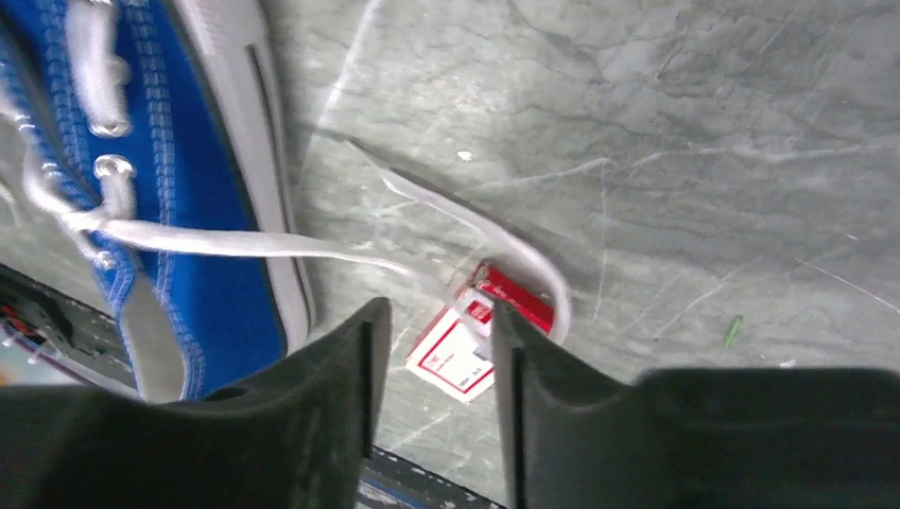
left or right for the shoe seen at (141, 108) -> left
gripper pushed 2 centimeters where it points... still short of the shoe seen at (141, 108)? True or false? -> True
